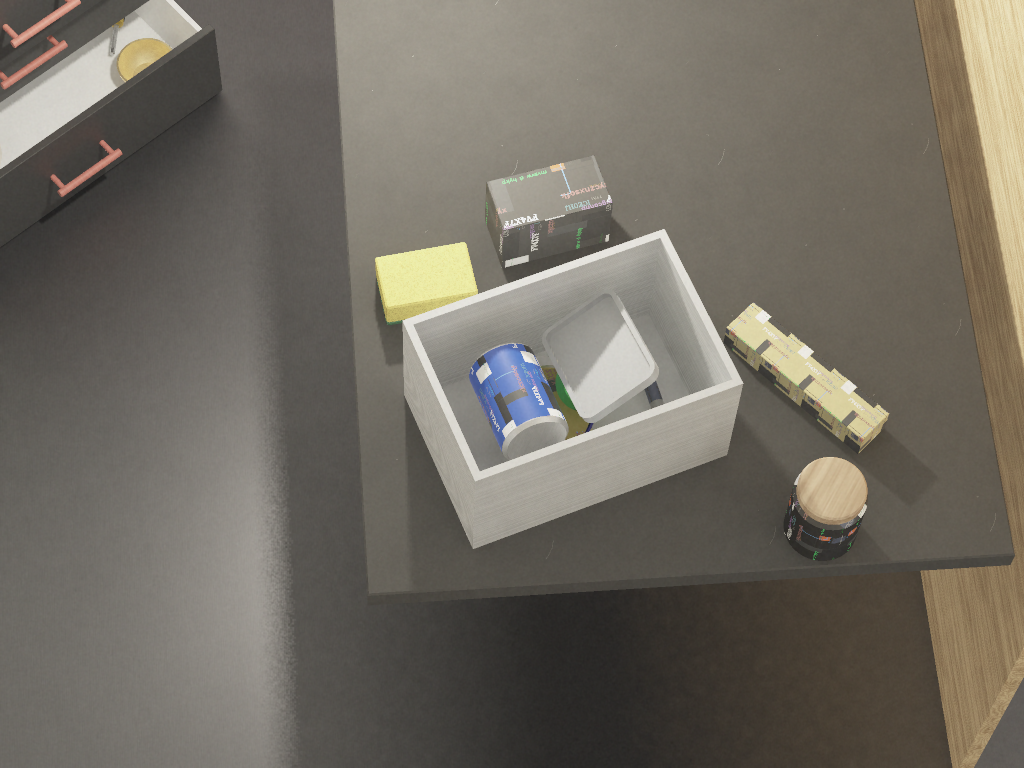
Estimate how far the tray at 600,356 lies from the jar at 826,509 in the physical scene. Roughly is fine. Answer: about 0.3 meters
How far from the camera would you say the sponge at 423,280 is? Roughly is fine. Answer: about 2.9 meters
What's the camera depth reading for the spot at 810,582? Roughly is fine. Answer: about 3.6 meters
Seen from the camera, which is farther off, the tray at 600,356 or the spot at 180,21? Answer: the spot at 180,21
does the camera sit more than 5 meters from the box at 548,211
True or false? Answer: false
What's the distance to the jar at 826,509 from the camera position? Roughly is fine. Answer: about 2.7 meters
